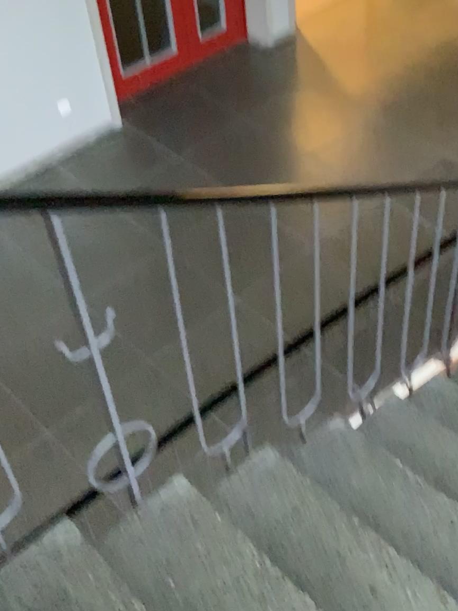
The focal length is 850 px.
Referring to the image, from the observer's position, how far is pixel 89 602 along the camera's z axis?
1.72 meters

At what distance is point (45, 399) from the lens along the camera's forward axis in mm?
4678

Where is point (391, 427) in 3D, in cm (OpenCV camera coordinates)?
(54, 40, 278)

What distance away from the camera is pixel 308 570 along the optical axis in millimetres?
2048

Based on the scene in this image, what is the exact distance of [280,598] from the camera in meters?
1.87

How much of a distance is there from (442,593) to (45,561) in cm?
98

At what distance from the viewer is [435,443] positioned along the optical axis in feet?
8.95

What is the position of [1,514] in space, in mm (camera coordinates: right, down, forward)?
(-1101, 1015, 4253)

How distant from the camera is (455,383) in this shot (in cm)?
313

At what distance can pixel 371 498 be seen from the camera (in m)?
2.38

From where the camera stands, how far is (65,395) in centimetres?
473

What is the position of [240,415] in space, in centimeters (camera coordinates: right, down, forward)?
(3, 29, 228)

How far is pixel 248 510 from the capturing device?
2.20 metres
